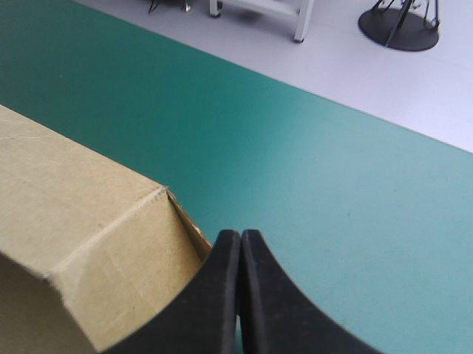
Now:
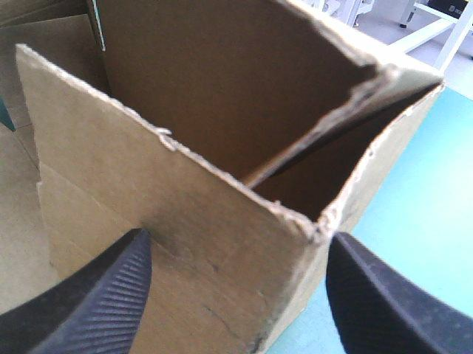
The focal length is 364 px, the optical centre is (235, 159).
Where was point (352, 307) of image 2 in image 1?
on the gripper
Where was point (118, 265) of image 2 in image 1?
on the gripper
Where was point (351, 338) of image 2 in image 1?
on the gripper
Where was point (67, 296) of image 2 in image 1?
on the gripper
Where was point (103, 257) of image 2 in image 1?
on the gripper
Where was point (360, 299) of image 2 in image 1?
on the gripper
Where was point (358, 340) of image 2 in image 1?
on the gripper
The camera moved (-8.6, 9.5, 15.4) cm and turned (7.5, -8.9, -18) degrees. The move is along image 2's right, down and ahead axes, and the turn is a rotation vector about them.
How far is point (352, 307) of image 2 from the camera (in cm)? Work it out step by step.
Match in image 1: it moves with the camera, so can't triangulate
Depth ≈ 10.0 cm
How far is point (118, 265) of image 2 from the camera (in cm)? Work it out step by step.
Match in image 1: it moves with the camera, so can't triangulate
Depth ≈ 9.3 cm
